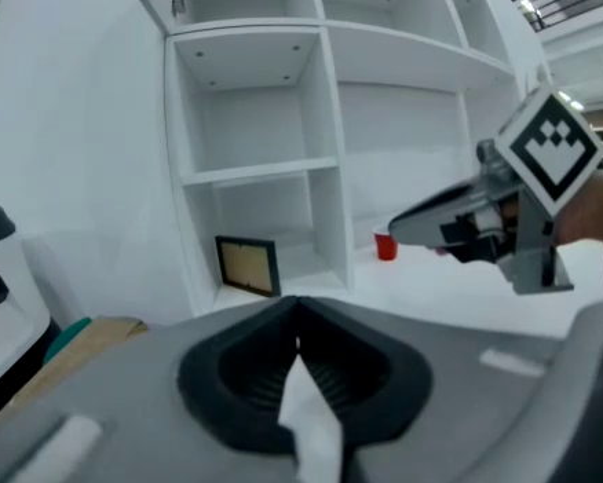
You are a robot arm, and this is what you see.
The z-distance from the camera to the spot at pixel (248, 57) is 29.4 cm.
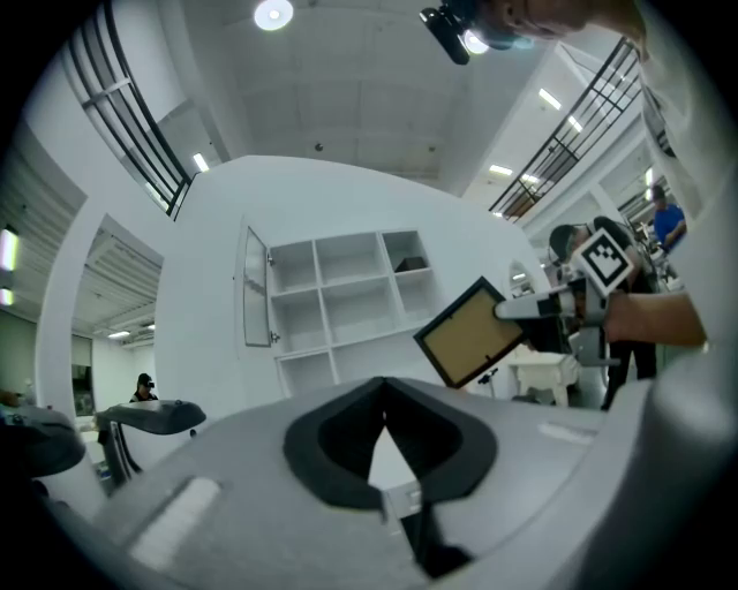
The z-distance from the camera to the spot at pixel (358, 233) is 103.6 cm.
